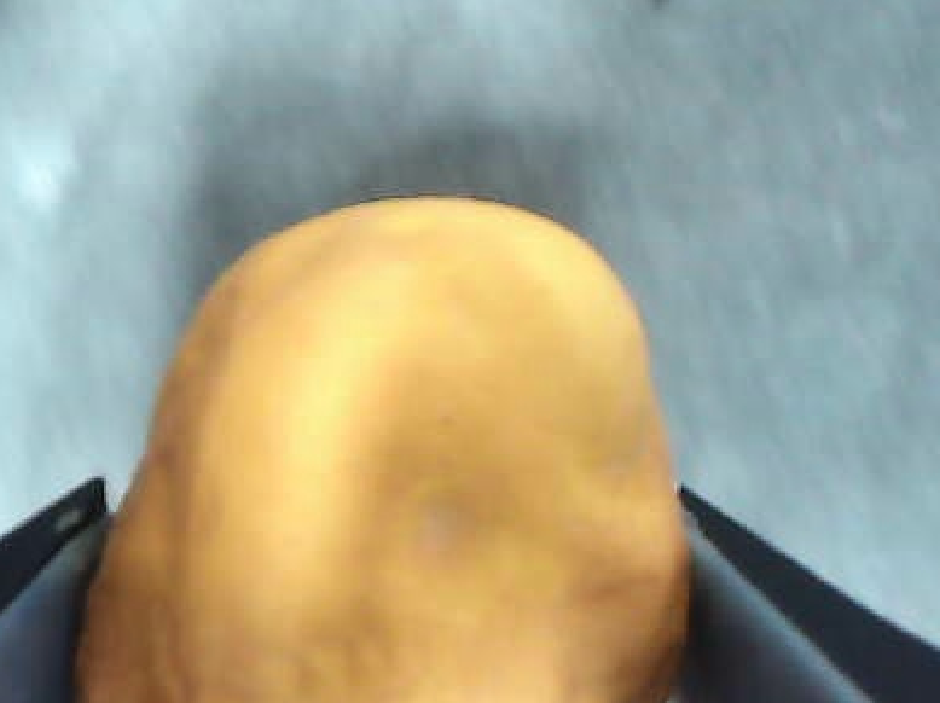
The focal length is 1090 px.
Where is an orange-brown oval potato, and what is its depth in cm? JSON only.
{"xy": [395, 564], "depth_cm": 8.9}
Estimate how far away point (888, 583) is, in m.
0.152
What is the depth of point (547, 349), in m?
0.099
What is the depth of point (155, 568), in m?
0.100
